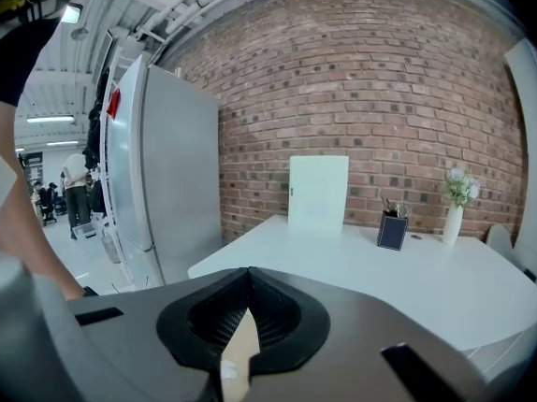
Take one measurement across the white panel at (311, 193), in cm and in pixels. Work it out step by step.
Actual size ≈ 24.4 cm
Edge pixels: (289, 193), (346, 194)
Size in the image = √((346 - 289)² + (194 - 193)²) = 57 px
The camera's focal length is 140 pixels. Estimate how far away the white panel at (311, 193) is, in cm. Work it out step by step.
Depth = focal length × actual size / size in the image = 140 × 24.4 / 57 = 59.9 cm
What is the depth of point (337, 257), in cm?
40.3
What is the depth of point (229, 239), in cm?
105.1
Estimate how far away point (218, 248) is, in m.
0.98
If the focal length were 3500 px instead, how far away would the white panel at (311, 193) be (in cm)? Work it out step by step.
Depth = focal length × actual size / size in the image = 3500 × 24.4 / 57 = 1498.2 cm
